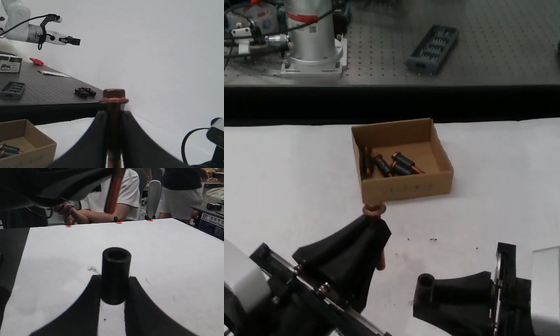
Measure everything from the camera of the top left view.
Q1. Estimate how far the bolt at [113, 102] lies from the point at [137, 101] in the physical scene. Use a full sentence.
A1. distance from the point at [137, 101] to the bolt at [113, 102] is roughly 0.819 m

Q2. Estimate how far the point at [173, 37] lies from the point at [116, 52] in the physical scene. Use a full sentence.
A2. distance from the point at [116, 52] to the point at [173, 37] is roughly 0.345 m

Q3. Estimate how far the point at [65, 80] lies from the point at [85, 89] in the physical scene. Use a full sentence.
A3. distance from the point at [85, 89] to the point at [65, 80] is roughly 0.292 m

Q4. Estimate how far the point at [94, 92] lies from the point at [180, 88] in the physical scene. Use a full sentence.
A4. distance from the point at [180, 88] to the point at [94, 92] is roughly 0.410 m

Q5. How far away from the viewer does the bolt at [113, 102] sit? Use a full sentence.
A5. The z-distance from the camera to the bolt at [113, 102] is 0.109 m.

Q6. the depth at the point at [65, 80]? Use a full sentence.
A6. The range from the camera to the point at [65, 80] is 1.141 m.

